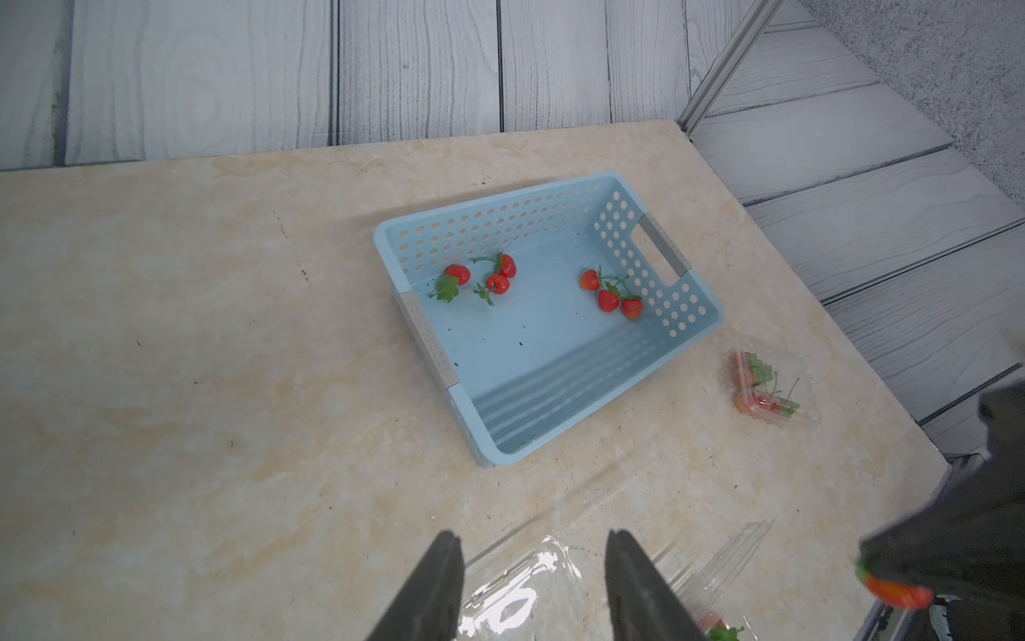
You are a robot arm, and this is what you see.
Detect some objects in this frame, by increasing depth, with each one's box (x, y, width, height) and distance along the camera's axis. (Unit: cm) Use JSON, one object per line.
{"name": "clear plastic container", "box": [458, 535, 129, 106], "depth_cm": 28.6}
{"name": "clear plastic container", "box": [671, 521, 100, 111], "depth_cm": 32.5}
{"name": "light blue plastic basket", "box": [375, 173, 348, 293], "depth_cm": 35.6}
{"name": "clear plastic container", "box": [724, 336, 94, 90], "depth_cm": 42.6}

